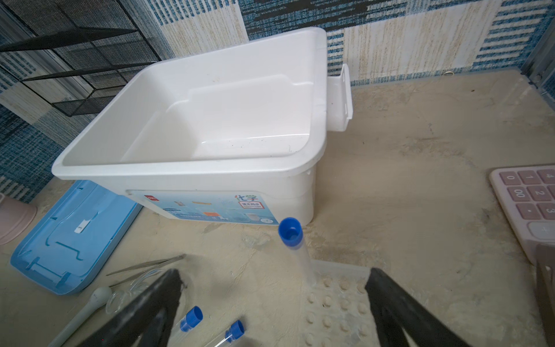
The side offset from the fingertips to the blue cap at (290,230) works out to 12 mm to the right.
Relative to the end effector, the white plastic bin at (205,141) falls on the left.
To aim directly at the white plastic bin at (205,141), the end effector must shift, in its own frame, down.
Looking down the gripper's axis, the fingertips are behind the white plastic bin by 375 mm.
